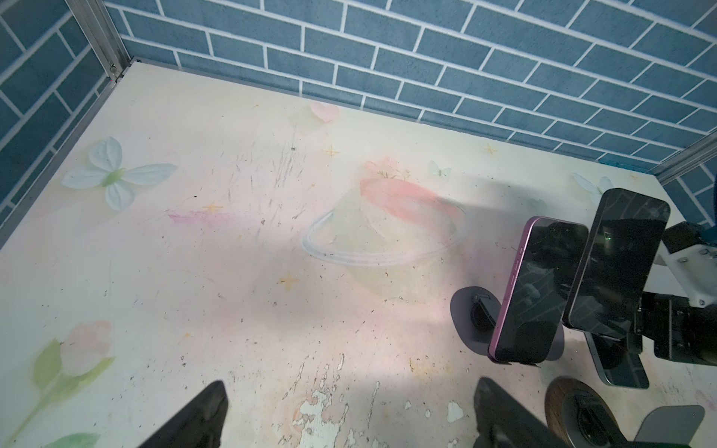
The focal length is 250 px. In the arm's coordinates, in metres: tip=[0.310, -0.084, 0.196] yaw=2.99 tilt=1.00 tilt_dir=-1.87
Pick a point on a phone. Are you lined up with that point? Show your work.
Phone: at (553, 240)
Going straight down, the gripper lands at: (303, 396)
Offset right in the picture: about 0.225 m
Offset up in the picture: about 0.123 m
Picture right, in the arm's axes = (cos(yaw), sin(yaw)) = (cos(2.99), sin(2.99)) = (-0.989, 0.151)
Picture up, in the arm's axes = (-sin(yaw), cos(yaw)) = (-0.151, -0.989)
Move = offset right * picture right + offset up * picture up = 0.225 * (-0.989, 0.151) + 0.123 * (-0.151, -0.989) = (-0.241, -0.088) m
Goal = tip + move = (0.310, -0.084) + (-0.241, -0.088) = (0.069, -0.172) m
Distance to move = sqrt((-0.241)^2 + (-0.088)^2) = 0.257 m
Lined up (within 0.02 m)? 0.257 >= 0.02, so no
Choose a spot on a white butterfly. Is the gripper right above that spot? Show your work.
White butterfly: at (103, 173)
Going straight down, the gripper lands at: (303, 396)
Offset right in the picture: about -0.273 m
Offset up in the picture: about 0.237 m
Picture right, in the arm's axes = (cos(yaw), sin(yaw)) = (cos(2.99), sin(2.99)) = (-0.989, 0.151)
Picture up, in the arm's axes = (-sin(yaw), cos(yaw)) = (-0.151, -0.989)
Move = offset right * picture right + offset up * picture up = -0.273 * (-0.989, 0.151) + 0.237 * (-0.151, -0.989) = (0.234, -0.276) m
Goal = tip + move = (0.310, -0.084) + (0.234, -0.276) = (0.544, -0.360) m
Distance to move = sqrt(0.234^2 + (-0.276)^2) = 0.362 m
Lined up (within 0.02 m)? 0.362 >= 0.02, so no
